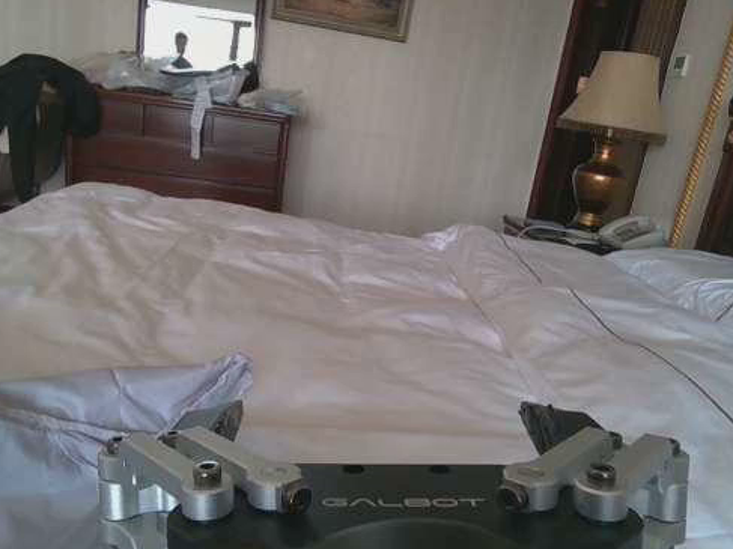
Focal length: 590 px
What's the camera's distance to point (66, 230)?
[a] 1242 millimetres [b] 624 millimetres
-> a
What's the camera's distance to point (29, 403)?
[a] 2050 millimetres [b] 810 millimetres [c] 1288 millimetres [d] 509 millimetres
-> d
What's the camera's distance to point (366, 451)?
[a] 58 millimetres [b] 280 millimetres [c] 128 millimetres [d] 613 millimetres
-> d
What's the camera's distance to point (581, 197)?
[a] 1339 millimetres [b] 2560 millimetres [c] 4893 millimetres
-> b
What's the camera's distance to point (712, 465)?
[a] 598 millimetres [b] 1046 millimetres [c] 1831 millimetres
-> a
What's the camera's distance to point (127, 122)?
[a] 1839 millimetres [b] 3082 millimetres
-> b
